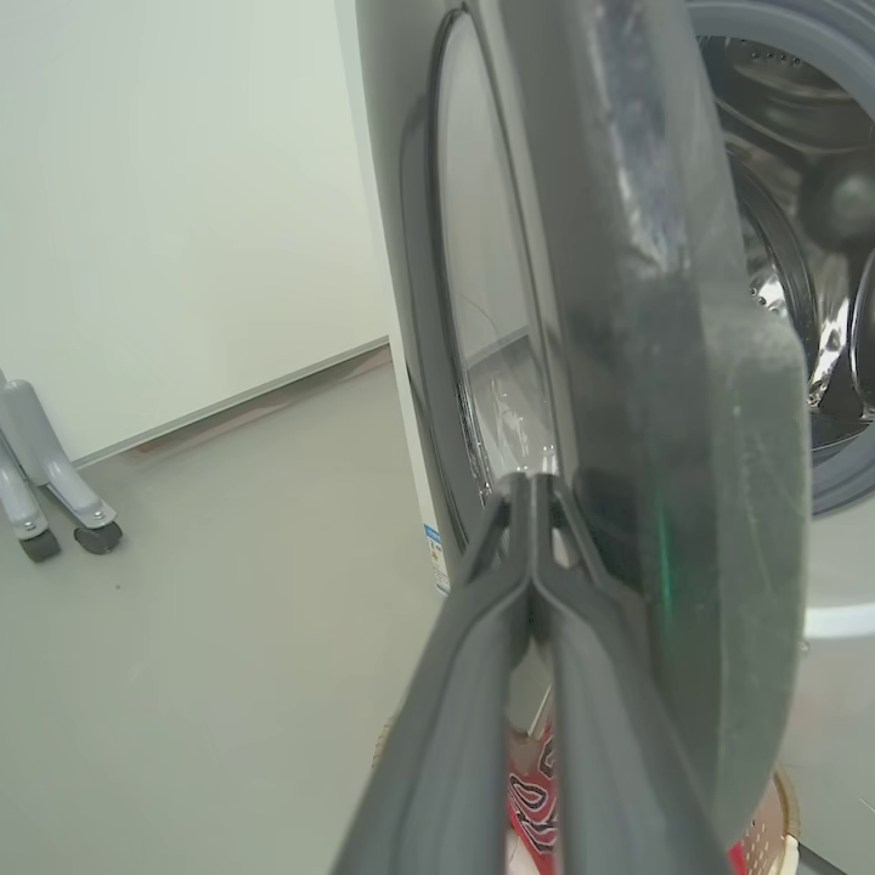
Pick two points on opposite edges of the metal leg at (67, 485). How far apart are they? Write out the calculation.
Physical size ≈ 29.8 cm
Opposite edges: (4, 389), (110, 550)
Size in pixels = √((110 − 4)² + (550 − 389)²) = 193 px
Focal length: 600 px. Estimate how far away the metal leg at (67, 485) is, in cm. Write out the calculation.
Distance from the camera = focal length × physical size / size in pixels = 600 × 29.8 / 193 = 92.6 cm
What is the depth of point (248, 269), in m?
0.977
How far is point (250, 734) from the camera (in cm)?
59.2
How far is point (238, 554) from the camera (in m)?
0.819
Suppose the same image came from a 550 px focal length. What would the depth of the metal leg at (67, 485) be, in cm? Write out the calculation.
Distance from the camera = focal length × physical size / size in pixels = 550 × 29.8 / 193 = 84.9 cm
